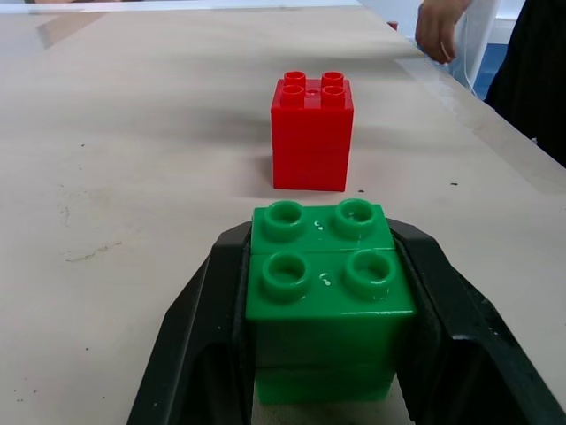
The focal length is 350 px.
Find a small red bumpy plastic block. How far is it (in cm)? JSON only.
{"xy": [311, 110], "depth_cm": 13.6}
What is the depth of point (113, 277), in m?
0.119
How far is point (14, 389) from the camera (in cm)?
9.0
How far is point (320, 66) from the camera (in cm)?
29.7
